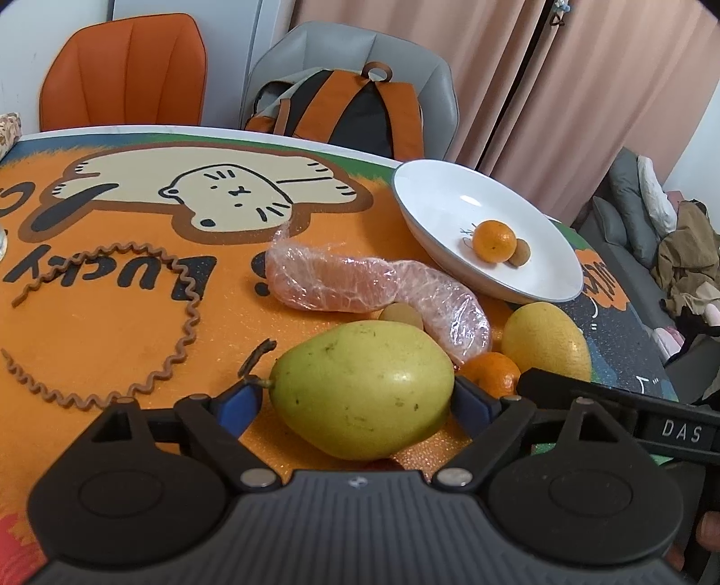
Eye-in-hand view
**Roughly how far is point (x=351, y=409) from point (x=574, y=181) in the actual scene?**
199.9 centimeters.

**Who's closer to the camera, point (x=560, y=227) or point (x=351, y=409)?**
Point (x=351, y=409).

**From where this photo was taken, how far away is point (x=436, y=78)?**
61.2 centimeters.

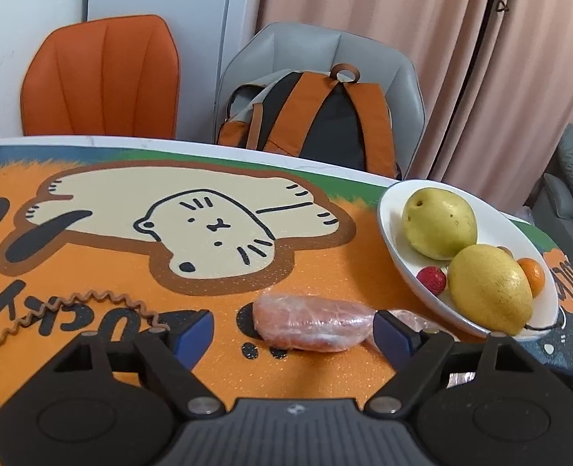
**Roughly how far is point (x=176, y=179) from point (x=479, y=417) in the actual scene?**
31.6 centimeters.

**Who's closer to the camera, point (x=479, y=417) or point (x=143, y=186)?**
Point (x=479, y=417).

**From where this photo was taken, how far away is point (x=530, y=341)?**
21.2 centimeters.

